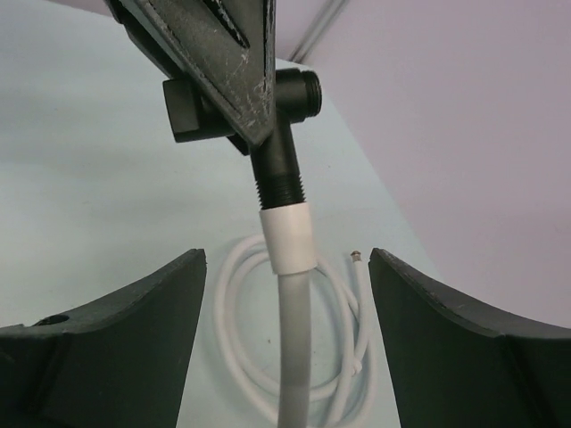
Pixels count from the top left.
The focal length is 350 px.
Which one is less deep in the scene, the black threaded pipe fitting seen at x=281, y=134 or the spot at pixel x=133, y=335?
spot at pixel x=133, y=335
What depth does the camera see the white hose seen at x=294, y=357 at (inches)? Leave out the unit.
5.8
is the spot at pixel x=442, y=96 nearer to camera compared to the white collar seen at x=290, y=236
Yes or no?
no
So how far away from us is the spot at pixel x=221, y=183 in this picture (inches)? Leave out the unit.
20.3
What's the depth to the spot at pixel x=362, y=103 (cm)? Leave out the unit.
80.7
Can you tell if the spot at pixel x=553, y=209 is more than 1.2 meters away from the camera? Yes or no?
no
